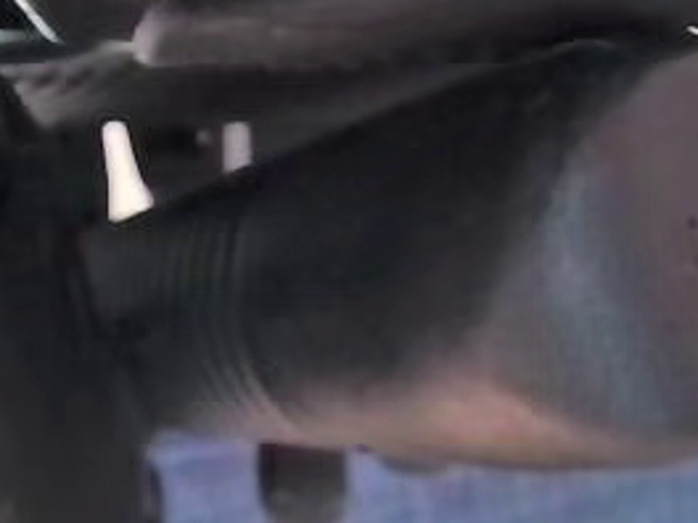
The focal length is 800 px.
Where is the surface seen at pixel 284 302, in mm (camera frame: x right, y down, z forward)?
(-6, 4, 71)

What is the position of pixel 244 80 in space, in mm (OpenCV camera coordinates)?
(-11, -18, 82)

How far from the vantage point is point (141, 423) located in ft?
0.26

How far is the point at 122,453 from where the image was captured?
7.7cm

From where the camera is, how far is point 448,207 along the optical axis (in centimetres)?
6.4

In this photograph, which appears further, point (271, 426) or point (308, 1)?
point (271, 426)

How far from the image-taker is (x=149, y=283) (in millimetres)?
79

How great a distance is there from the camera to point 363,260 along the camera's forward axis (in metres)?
0.07

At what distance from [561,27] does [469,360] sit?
2.5 centimetres

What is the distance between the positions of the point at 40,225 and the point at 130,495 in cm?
3.0

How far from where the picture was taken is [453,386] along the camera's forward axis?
0.201 feet

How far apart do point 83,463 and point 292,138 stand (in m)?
0.04

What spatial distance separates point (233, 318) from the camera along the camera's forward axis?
7.4 centimetres

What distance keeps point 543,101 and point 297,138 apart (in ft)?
0.11

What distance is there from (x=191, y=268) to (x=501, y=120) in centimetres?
3.1

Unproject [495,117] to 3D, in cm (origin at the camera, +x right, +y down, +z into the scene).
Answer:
(1.0, -1.0, 6.6)

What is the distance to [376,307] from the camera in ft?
0.21

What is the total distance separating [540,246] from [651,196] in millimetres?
10

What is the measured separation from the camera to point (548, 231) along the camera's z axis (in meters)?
0.06
